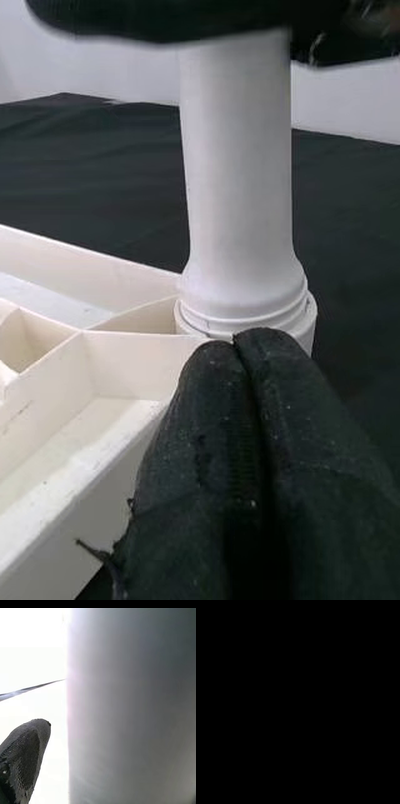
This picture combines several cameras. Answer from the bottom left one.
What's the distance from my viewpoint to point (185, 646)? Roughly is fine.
8 cm or so.
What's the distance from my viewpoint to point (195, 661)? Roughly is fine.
8 cm or so.
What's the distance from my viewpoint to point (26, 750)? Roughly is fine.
6 cm or so.
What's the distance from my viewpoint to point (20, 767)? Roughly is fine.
6 cm or so.
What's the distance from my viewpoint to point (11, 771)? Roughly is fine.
6 cm or so.
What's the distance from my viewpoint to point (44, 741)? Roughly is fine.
8 cm or so.
